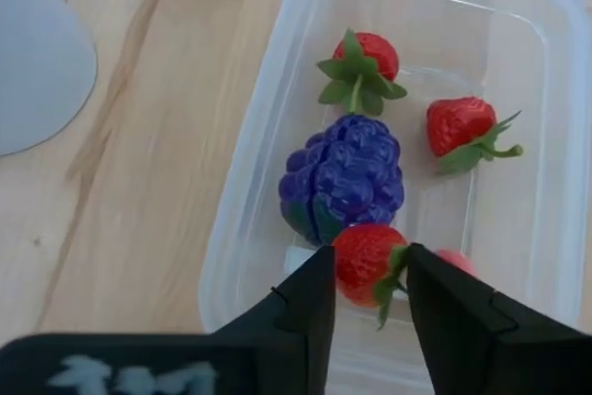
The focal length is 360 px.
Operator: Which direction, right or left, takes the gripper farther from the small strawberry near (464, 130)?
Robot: left
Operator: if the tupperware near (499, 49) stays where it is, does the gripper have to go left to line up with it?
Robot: no
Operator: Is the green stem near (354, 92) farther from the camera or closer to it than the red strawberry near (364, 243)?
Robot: farther
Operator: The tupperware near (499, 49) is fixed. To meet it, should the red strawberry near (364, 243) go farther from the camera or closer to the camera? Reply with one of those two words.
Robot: farther
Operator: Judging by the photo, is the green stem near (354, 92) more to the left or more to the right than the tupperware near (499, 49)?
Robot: left
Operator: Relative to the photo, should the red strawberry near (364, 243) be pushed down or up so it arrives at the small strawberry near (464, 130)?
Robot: up
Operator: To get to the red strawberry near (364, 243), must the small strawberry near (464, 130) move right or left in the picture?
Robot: left
